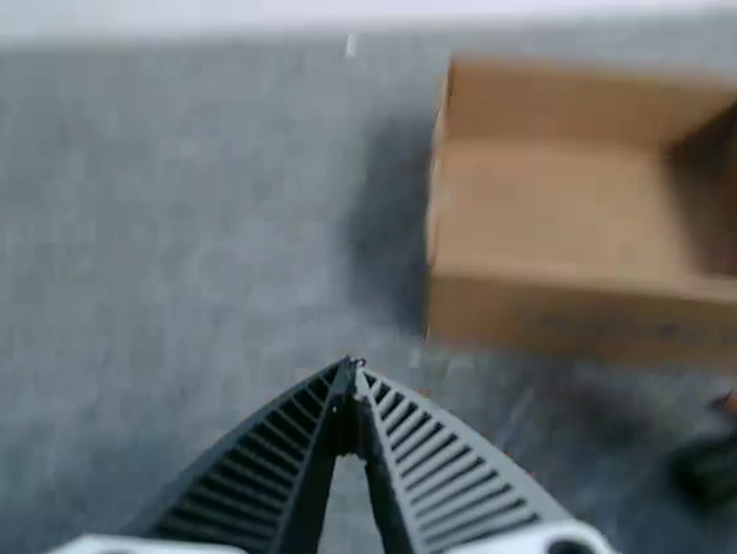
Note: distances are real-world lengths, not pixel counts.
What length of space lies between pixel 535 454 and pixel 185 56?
13.39 inches

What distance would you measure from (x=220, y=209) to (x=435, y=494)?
0.24 m

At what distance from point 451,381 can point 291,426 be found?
133 millimetres

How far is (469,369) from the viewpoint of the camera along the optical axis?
0.768 feet

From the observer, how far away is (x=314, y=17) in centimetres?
42.5

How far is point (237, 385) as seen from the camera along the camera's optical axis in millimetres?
230

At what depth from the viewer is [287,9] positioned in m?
0.42

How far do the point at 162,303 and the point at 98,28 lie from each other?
26.1 centimetres

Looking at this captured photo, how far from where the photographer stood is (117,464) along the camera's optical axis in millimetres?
210

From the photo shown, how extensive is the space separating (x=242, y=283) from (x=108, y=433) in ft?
0.27

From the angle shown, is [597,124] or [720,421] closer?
[720,421]

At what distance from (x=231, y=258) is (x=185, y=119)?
0.405ft

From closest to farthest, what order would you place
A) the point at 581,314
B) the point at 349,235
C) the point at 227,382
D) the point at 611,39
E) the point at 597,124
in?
the point at 581,314 < the point at 227,382 < the point at 349,235 < the point at 597,124 < the point at 611,39

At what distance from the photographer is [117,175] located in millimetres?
319

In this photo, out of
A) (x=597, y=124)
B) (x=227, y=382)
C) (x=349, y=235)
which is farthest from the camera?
(x=597, y=124)

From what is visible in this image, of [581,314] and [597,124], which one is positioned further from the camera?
[597,124]

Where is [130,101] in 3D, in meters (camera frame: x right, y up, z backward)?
(-0.145, 0.107, -0.368)

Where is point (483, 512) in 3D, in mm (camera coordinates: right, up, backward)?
(16, -34, -83)

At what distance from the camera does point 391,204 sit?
11.91 inches

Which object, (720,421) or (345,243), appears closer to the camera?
(720,421)

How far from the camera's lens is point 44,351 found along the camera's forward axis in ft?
0.80

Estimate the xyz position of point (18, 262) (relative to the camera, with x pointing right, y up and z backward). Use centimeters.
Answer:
(-16.1, 0.7, -27.7)

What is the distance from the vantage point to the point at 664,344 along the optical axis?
217 millimetres
